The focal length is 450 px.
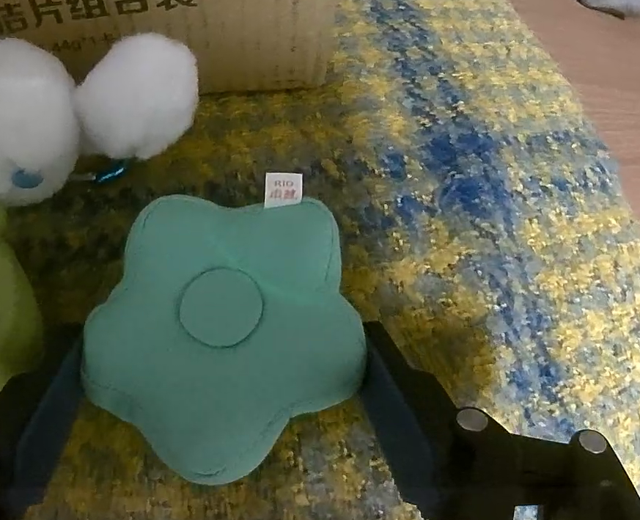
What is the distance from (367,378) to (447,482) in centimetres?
4.3

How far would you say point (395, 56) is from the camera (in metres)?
0.195

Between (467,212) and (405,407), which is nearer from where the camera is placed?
(405,407)

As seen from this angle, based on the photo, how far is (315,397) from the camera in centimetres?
10.8

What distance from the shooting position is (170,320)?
4.19 inches

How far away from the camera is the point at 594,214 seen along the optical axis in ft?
0.558

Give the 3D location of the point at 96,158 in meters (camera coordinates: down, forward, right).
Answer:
(-0.038, 0.154, -0.084)

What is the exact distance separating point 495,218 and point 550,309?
40 mm

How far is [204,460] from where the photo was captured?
0.322 ft

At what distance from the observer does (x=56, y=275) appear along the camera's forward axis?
0.439 feet

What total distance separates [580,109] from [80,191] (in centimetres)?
23.6

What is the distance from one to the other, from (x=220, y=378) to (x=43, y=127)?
0.276ft

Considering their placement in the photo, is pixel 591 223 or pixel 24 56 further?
pixel 591 223

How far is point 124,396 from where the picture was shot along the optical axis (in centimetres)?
9.9

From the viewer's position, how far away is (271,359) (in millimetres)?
107

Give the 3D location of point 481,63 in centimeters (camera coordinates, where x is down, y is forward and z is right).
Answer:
(-9.3, 20.1, 8.5)

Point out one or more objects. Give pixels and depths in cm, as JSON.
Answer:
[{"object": "teal star cushion", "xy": [221, 302], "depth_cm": 10.9}]

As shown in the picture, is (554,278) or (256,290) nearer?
(256,290)
